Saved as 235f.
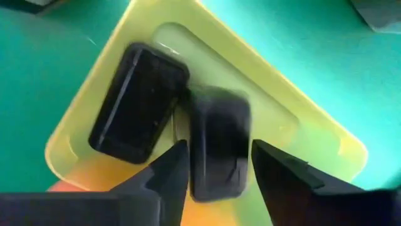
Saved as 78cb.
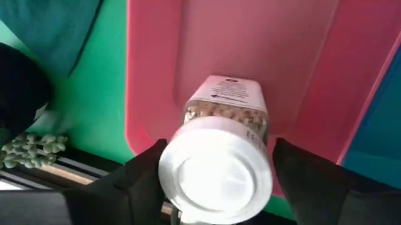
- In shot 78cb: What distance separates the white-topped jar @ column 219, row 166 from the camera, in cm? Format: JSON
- {"result_cm": 7.7}
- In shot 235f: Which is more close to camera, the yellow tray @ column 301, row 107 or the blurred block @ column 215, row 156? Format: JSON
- {"result": "blurred block"}
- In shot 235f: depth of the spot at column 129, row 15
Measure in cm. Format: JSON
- {"result_cm": 15.8}
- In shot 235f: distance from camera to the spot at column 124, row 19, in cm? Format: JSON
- {"result_cm": 15.9}
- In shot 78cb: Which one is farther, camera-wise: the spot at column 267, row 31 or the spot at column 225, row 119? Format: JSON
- {"result": "spot at column 267, row 31"}
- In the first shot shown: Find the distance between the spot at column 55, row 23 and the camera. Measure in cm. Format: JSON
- {"result_cm": 15.4}
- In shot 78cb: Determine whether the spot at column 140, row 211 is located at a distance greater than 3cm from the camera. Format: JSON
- {"result": true}
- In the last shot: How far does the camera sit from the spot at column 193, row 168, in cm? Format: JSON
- {"result_cm": 8.0}
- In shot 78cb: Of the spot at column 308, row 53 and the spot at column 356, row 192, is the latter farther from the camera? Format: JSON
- {"result": false}
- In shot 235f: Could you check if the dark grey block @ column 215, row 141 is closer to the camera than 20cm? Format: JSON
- {"result": true}
